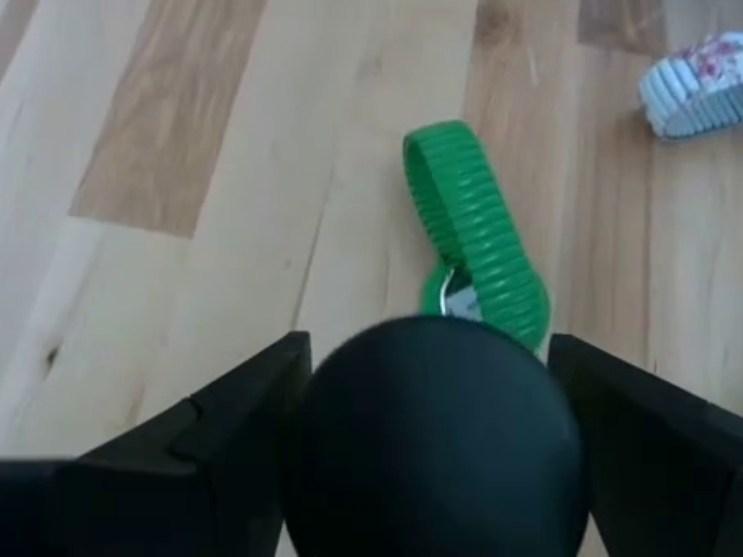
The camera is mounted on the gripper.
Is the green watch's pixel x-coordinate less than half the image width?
no
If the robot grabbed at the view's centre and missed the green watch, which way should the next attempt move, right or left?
right
